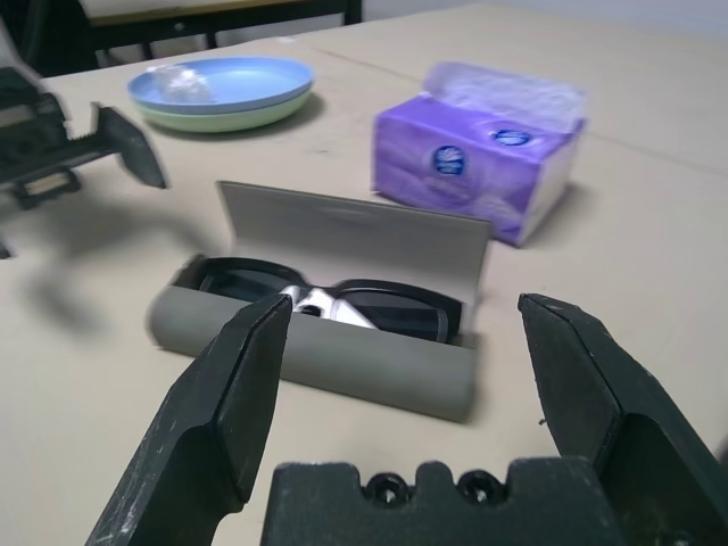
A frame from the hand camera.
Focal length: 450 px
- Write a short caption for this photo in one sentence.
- A pair of dark sunglasses rests in an open grey case on a table in front of a robot gripper.
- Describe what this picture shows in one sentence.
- Between the black jaws of a gripper, an open grey case holding black sunglasses sits on a pale table, with a purple tissue pack and stacked blue and green plates behind it and part of another mechanical device at the left.
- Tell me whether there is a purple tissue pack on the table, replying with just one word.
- Yes
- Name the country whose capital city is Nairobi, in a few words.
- Kenya, in East Africa
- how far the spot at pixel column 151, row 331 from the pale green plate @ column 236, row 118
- 26.5 cm.
